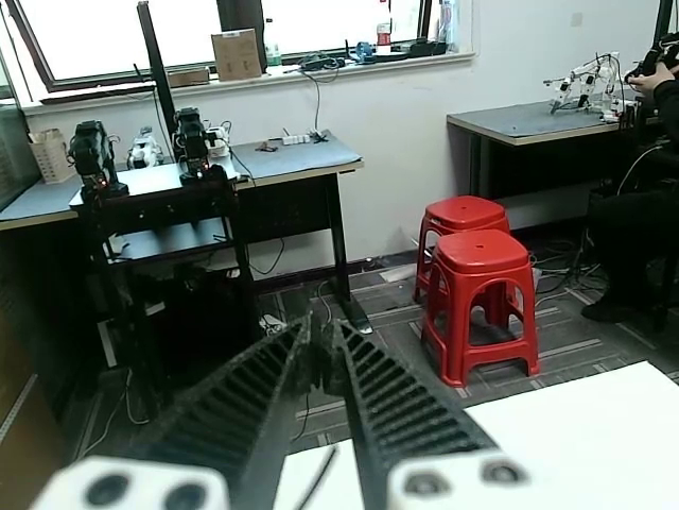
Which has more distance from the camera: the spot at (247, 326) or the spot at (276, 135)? spot at (276, 135)
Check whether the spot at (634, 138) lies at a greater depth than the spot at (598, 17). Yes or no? no
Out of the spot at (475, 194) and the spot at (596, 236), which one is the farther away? spot at (475, 194)
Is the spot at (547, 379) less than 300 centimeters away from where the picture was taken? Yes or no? yes
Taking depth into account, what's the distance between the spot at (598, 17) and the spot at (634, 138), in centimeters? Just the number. 76
